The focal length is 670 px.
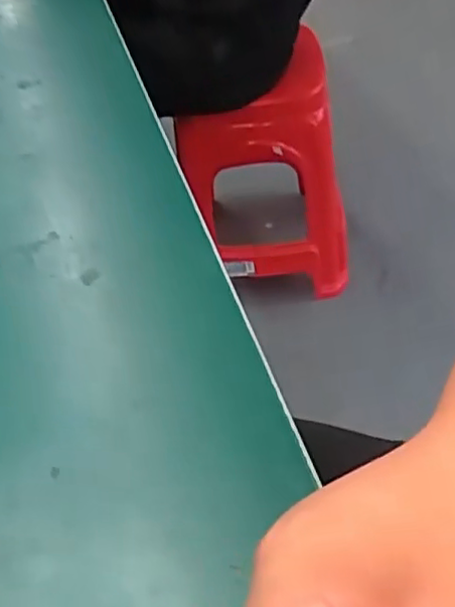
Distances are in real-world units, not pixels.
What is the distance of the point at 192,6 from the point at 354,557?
3.470 feet

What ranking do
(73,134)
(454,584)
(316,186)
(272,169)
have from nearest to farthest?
1. (454,584)
2. (73,134)
3. (316,186)
4. (272,169)

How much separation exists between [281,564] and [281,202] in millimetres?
1522

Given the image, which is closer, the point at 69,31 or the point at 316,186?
the point at 69,31

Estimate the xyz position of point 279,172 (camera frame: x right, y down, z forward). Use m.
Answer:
(0.123, -0.303, 1.613)

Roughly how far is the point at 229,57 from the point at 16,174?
678 mm

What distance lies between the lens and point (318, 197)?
49.83 inches

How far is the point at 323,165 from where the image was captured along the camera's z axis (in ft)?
4.071

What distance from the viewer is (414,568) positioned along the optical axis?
16.6 centimetres

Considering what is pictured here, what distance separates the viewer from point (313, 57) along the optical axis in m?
1.171

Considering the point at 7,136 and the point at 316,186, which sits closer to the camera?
the point at 7,136

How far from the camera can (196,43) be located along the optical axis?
40.68 inches

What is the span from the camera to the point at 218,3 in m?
1.065

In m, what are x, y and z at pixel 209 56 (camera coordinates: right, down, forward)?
(-0.025, -0.366, 1.056)

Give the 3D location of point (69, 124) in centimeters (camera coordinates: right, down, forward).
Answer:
(-12.1, -13.6, 53.8)

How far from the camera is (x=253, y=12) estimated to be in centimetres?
111.2

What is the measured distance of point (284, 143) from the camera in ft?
3.914

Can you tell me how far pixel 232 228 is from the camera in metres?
1.639

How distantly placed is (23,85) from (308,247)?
0.799 metres

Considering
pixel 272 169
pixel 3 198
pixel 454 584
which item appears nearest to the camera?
pixel 454 584

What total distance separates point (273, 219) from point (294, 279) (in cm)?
31.6

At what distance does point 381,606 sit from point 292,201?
1539 mm

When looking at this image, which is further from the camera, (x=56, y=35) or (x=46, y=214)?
(x=56, y=35)
